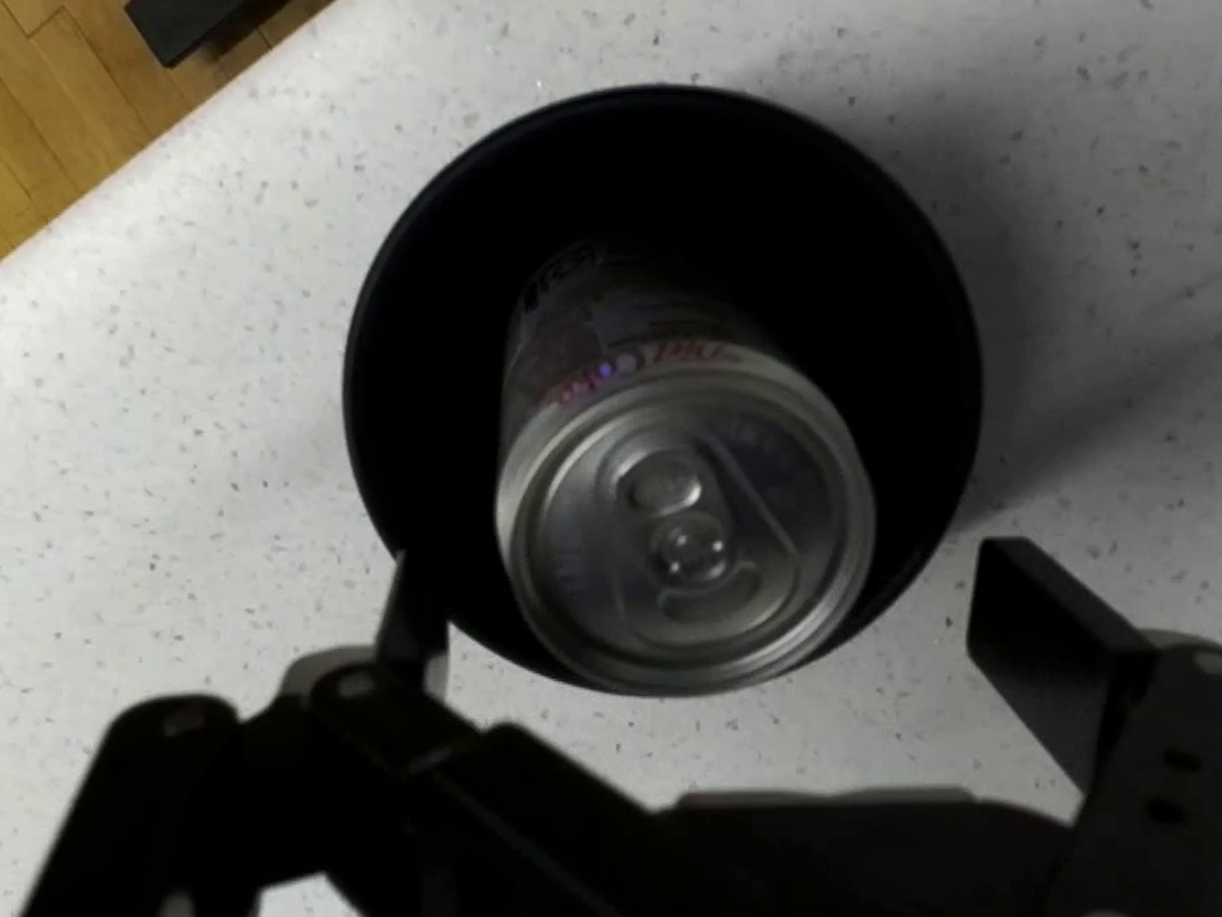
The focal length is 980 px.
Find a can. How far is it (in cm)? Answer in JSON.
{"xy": [686, 494], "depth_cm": 13.9}
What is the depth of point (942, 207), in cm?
22.6
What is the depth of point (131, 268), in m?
0.257
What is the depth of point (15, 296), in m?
0.264
